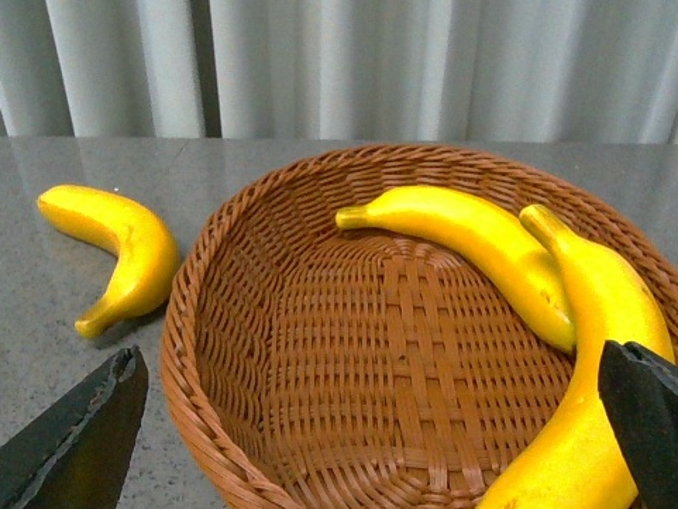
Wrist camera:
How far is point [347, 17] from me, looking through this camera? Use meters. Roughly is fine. It's about 0.57 meters away.
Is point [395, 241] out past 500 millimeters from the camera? nope
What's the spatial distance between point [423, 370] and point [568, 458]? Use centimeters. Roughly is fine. Around 10 centimeters, point to point.
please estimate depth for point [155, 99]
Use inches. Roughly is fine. The depth is 25 inches.
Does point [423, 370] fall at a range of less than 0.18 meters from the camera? nope
